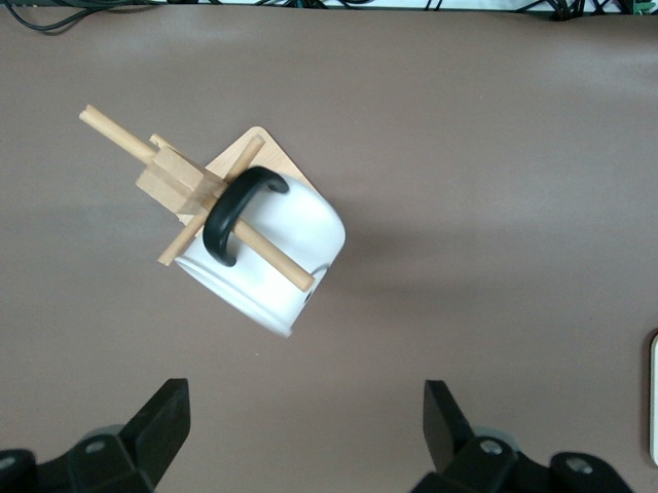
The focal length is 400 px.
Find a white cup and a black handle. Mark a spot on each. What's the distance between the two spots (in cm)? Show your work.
White cup: pixel (295, 220), depth ≈ 25.9 cm
Black handle: pixel (222, 218), depth ≈ 21.6 cm
Gap in the image plane ≈ 3.6 cm
Depth gap = 25.9 - 21.6 = 4.3 cm
Straight-line distance = √(gap in the image plane² + depth gap²) = √(3.6² + 4.3²) = 5.6 cm
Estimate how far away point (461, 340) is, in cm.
56.7
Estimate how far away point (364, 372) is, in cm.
56.0
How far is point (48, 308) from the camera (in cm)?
52.6
